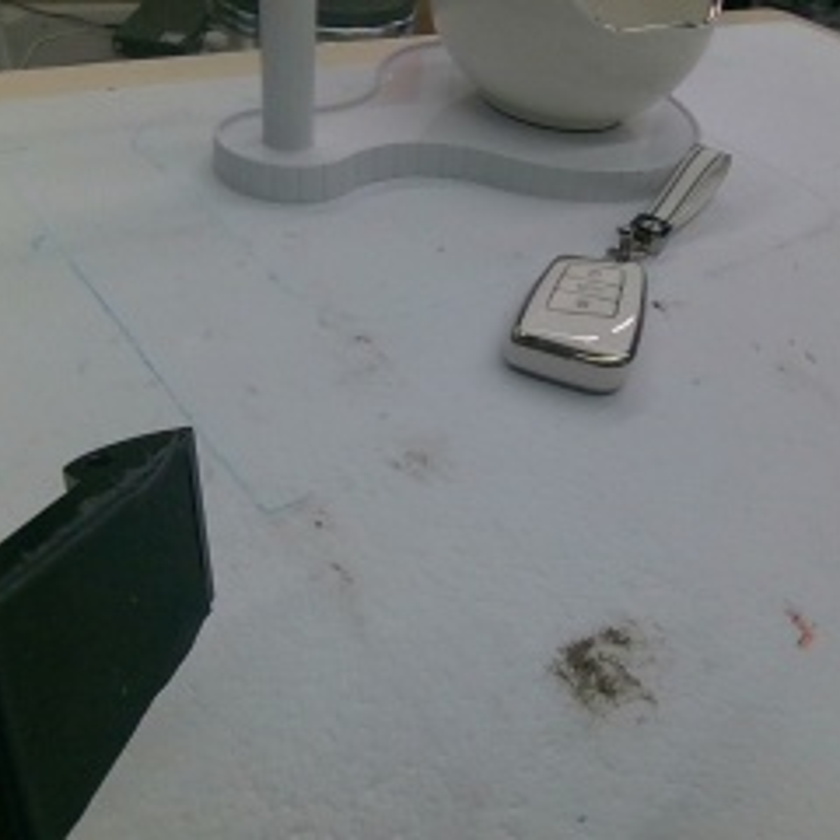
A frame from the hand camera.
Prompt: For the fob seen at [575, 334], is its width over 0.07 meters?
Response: no

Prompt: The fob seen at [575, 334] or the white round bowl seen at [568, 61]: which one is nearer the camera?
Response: fob

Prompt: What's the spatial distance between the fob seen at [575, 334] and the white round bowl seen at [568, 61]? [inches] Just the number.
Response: 5.8

